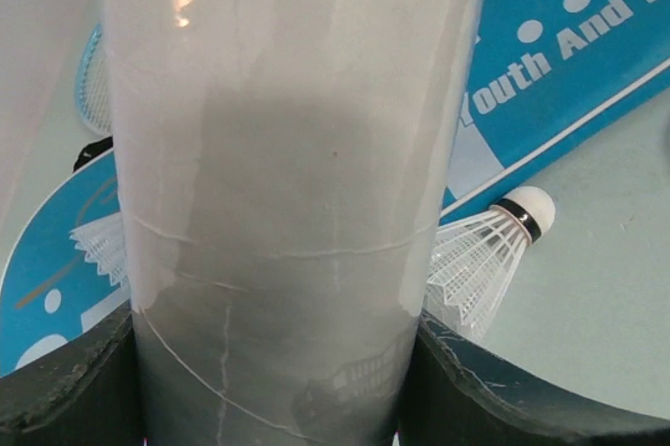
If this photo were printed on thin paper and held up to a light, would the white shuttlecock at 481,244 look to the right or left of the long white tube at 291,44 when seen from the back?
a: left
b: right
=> a
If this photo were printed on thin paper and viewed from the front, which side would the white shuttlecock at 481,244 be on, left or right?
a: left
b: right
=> b
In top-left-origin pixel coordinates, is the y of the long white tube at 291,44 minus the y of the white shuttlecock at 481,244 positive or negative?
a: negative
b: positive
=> a
